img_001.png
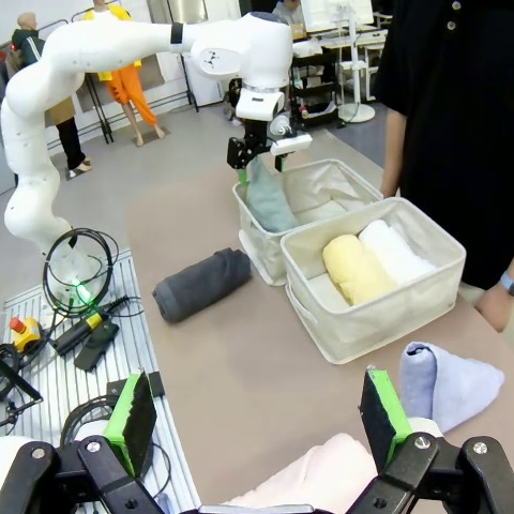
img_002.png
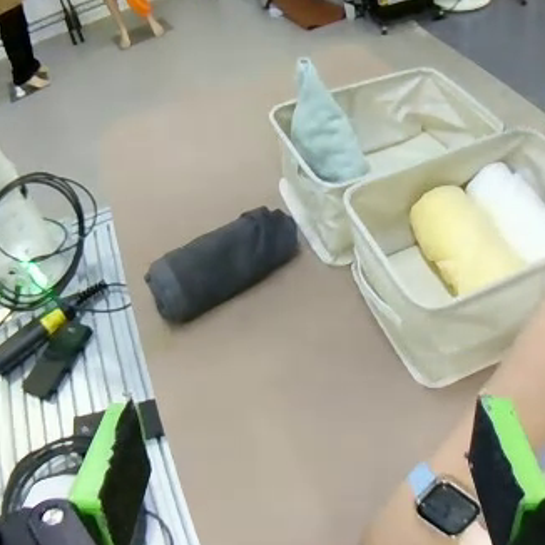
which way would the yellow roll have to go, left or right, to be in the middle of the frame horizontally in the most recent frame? Left
